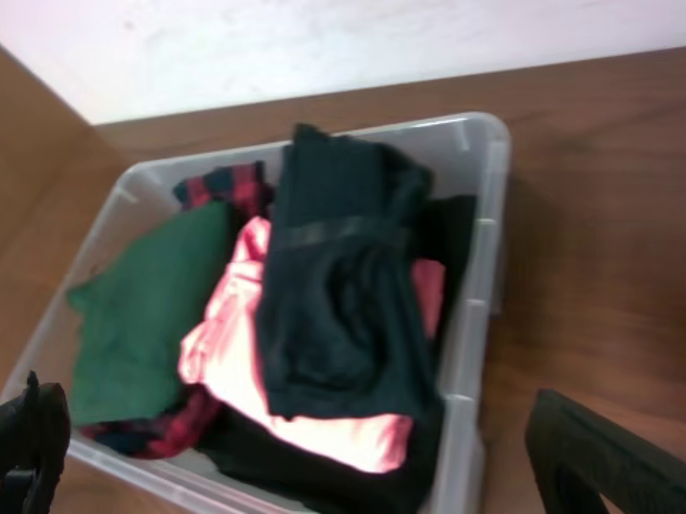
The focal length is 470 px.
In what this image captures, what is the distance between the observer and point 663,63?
0.432 metres

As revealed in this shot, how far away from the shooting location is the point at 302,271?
267 millimetres

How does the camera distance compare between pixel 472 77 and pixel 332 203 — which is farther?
pixel 472 77

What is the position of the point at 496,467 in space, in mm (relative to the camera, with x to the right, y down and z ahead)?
(104, 145, 328)

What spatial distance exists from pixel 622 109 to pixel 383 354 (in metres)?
0.338

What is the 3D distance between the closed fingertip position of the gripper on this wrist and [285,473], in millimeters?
261

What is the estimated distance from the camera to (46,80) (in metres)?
0.836

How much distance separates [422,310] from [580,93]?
0.324m

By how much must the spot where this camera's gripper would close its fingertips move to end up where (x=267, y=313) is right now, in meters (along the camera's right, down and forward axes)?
(-0.036, -0.001, 0.182)

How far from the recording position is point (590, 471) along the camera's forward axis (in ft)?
0.264

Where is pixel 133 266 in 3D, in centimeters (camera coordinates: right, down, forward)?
(-17.9, 0.8, 38.1)

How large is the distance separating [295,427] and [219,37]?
1.717 ft

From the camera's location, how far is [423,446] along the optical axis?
0.263 m

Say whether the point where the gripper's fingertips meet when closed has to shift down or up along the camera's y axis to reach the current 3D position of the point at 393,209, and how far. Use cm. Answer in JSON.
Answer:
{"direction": "up", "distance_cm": 6.2}

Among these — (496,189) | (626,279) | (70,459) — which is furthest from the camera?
(70,459)

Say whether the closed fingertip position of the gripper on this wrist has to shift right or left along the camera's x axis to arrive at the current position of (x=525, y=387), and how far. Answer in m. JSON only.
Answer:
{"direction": "right", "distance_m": 0.139}

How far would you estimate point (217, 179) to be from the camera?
1.399ft

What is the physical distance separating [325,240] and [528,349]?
0.190 meters

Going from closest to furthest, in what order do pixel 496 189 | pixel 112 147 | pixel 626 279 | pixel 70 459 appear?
pixel 496 189
pixel 626 279
pixel 70 459
pixel 112 147

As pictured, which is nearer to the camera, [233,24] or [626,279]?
[626,279]

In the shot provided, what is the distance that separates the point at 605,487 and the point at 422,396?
16.1cm

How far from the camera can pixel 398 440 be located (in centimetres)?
26.6

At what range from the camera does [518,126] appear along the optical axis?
468 mm

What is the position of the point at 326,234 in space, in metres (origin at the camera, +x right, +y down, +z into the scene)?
(-0.010, -0.013, 0.271)

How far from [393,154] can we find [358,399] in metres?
0.154

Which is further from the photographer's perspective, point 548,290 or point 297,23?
point 297,23

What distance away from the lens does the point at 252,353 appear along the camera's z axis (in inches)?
12.10
